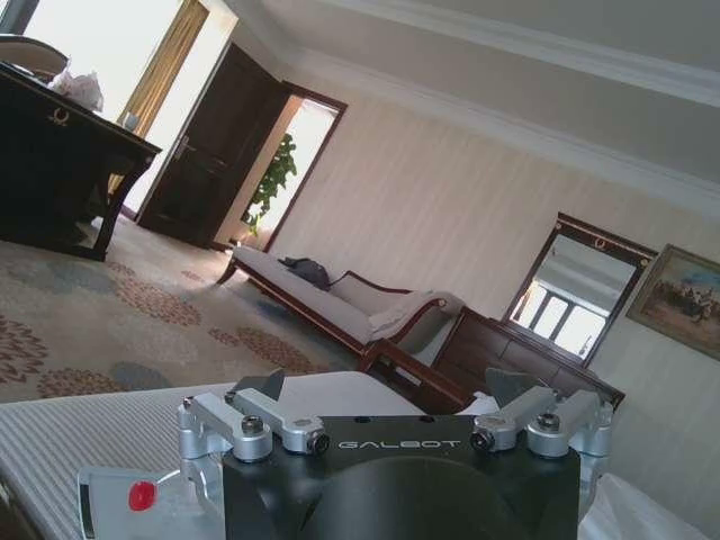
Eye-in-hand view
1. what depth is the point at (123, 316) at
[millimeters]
2201 millimeters
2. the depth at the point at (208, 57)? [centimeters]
421.9 centimeters
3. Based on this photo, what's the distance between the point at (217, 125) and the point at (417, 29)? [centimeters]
228.5 centimeters
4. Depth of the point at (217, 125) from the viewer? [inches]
175.0 inches
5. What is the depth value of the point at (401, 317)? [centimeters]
322.4 centimeters
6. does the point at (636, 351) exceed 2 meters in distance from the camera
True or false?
true
